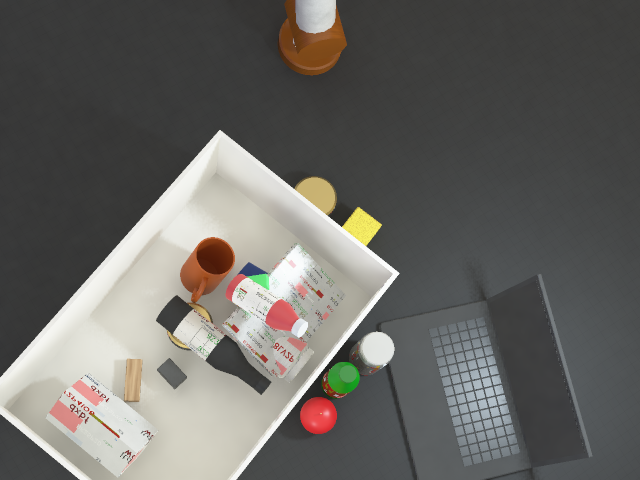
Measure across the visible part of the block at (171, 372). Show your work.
Physical span ≈ 4.5 cm
Edge pixels: (163, 364), (180, 382)
Span in the image = sqrt((180 - 163)^2 + (382 - 364)^2) = 25 px
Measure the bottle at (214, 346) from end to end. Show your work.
Physical span ≈ 23.1 cm
Edge pixels: (165, 307), (266, 388)
Span in the image = sqrt((266 - 165)^2 + (388 - 307)^2) = 129 px
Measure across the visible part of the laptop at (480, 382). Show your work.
Physical span ≈ 32.2 cm
Edge pixels: (459, 306), (506, 473)
Span in the image = sqrt((506 - 459)^2 + (473 - 306)^2) = 173 px
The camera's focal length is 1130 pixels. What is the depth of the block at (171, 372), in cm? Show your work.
Distance from the camera = focal length * physical span / span in the image = 1130 * 4.5 / 25 = 203.4 cm
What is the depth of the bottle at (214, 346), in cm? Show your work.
Distance from the camera = focal length * physical span / span in the image = 1130 * 23.1 / 129 = 202.3 cm
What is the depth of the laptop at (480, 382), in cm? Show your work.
Distance from the camera = focal length * physical span / span in the image = 1130 * 32.2 / 173 = 210.3 cm
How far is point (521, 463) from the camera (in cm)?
210.7
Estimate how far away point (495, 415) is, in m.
2.122
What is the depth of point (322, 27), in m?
2.092
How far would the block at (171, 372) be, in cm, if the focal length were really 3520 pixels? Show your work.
Distance from the camera = focal length * physical span / span in the image = 3520 * 4.5 / 25 = 633.6 cm
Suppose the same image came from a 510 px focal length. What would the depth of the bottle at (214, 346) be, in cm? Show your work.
Distance from the camera = focal length * physical span / span in the image = 510 * 23.1 / 129 = 91.3 cm
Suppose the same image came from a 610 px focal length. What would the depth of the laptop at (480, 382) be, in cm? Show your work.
Distance from the camera = focal length * physical span / span in the image = 610 * 32.2 / 173 = 113.5 cm
